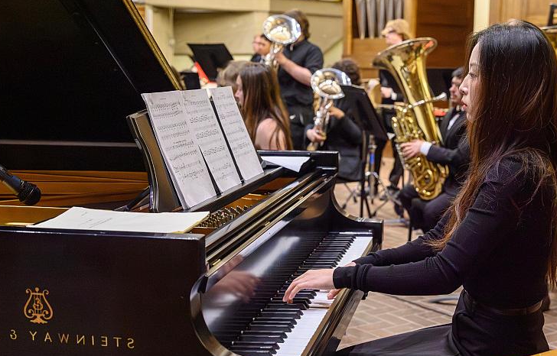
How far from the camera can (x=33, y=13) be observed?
9.06 feet

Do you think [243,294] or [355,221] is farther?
[355,221]

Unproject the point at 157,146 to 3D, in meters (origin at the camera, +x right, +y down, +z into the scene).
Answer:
(-0.35, -0.09, 2.19)

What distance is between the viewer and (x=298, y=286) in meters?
2.02

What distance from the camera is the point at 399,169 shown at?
7.71 metres

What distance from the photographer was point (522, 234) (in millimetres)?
1850

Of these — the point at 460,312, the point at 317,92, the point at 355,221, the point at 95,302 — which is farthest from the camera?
the point at 317,92

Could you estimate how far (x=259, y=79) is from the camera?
420cm

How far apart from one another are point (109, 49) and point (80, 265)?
131 cm

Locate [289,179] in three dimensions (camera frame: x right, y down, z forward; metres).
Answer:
(0.04, 0.00, 3.04)

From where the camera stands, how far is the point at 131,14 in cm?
258

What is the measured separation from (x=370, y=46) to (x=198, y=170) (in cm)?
882

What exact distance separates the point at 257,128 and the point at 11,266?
2585mm

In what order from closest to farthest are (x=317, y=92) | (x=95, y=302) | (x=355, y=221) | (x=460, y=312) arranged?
1. (x=95, y=302)
2. (x=460, y=312)
3. (x=355, y=221)
4. (x=317, y=92)

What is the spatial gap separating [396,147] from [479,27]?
447 centimetres

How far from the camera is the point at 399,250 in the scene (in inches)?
90.2

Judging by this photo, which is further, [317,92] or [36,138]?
[317,92]

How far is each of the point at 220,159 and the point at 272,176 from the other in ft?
1.28

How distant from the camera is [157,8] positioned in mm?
14103

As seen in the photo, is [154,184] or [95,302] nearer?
[95,302]

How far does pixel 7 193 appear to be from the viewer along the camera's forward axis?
9.48ft

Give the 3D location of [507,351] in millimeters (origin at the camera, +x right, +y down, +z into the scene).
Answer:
(591, 449, 1943)

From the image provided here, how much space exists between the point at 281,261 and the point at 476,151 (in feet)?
2.31
